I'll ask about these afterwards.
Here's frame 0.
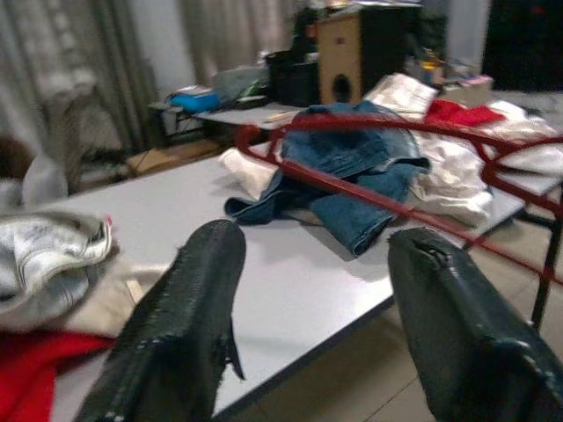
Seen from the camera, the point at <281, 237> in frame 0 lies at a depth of 49.1 centimeters.
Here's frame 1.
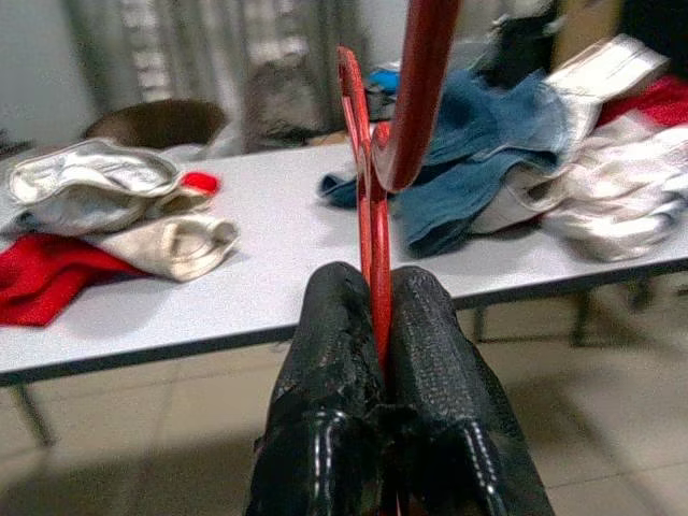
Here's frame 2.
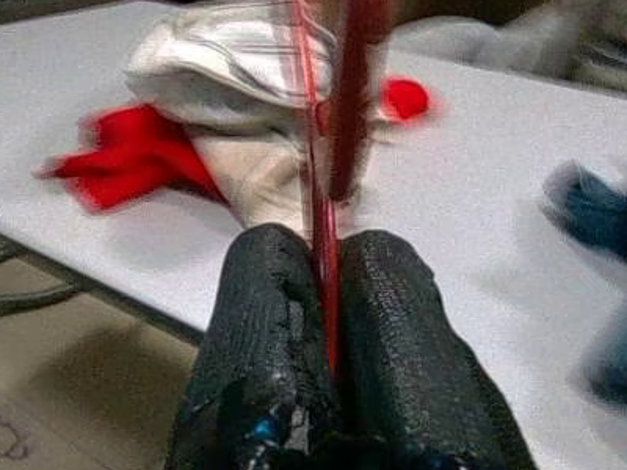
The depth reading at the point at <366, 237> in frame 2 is 8.5 centimeters.
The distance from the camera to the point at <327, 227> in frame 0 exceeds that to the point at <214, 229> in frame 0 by 40.2 centimeters.
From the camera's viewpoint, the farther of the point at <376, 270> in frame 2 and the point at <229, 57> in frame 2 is the point at <229, 57> in frame 2.
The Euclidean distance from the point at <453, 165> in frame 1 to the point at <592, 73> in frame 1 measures 25.9 centimeters.
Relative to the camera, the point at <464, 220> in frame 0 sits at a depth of 51.8 centimeters.
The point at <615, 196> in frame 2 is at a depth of 44.1 centimeters.
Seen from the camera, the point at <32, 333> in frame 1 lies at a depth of 38.2 centimeters.
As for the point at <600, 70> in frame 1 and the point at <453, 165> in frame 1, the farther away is the point at <600, 70> in frame 1.
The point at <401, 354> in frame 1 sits 6.7 centimeters from the camera.
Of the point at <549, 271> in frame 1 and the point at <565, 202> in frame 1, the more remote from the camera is the point at <565, 202> in frame 1.
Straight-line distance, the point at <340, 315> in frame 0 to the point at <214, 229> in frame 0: 28.8 centimeters.
